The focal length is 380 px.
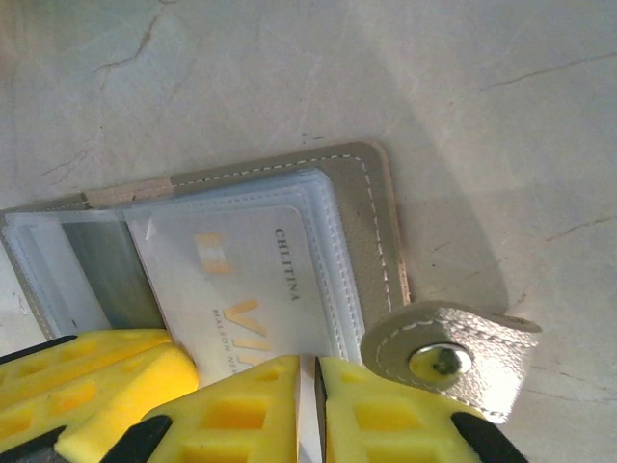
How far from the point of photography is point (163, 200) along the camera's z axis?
10.5cm

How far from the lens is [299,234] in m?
0.085

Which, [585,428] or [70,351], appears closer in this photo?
[585,428]

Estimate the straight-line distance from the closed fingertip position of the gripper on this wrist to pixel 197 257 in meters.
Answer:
0.042

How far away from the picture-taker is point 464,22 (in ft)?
0.205

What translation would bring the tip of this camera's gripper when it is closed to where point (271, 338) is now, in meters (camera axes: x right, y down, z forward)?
(-0.010, -0.008, 0.005)

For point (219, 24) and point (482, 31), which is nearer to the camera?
point (482, 31)

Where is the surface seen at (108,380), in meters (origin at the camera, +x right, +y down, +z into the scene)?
(-0.053, 0.040, 0.101)

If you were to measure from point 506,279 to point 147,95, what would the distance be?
0.097 m

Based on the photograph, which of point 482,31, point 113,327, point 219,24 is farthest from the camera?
point 113,327

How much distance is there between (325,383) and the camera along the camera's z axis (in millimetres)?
75

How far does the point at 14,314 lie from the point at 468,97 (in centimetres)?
22.8

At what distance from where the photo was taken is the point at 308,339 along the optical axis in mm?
93

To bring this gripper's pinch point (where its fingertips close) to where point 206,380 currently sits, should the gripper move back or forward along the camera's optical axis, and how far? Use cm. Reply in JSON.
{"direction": "forward", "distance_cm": 2.4}

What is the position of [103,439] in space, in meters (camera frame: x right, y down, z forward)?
(-0.045, 0.046, 0.084)

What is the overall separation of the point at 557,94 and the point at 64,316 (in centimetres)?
17.3

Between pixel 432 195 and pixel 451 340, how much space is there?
3.0 centimetres

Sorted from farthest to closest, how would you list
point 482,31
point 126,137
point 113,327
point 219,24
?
1. point 113,327
2. point 126,137
3. point 219,24
4. point 482,31

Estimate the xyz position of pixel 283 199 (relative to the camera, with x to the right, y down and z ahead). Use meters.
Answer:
(-0.004, -0.007, 0.084)

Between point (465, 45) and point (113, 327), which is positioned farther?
point (113, 327)

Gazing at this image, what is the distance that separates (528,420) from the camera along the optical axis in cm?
8.2

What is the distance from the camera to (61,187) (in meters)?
0.134

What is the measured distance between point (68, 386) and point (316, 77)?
0.100 meters

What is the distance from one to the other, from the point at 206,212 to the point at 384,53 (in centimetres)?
5.4

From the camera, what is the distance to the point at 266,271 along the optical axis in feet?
0.302

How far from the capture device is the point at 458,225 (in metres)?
0.074

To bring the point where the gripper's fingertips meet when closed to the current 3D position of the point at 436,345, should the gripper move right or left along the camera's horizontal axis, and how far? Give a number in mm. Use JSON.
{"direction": "right", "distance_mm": 26}
